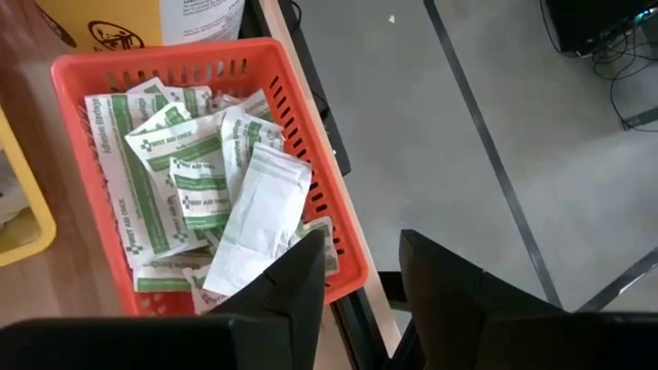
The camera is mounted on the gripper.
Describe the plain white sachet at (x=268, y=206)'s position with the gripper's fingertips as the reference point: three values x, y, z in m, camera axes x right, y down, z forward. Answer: (-0.043, -0.007, 0.057)
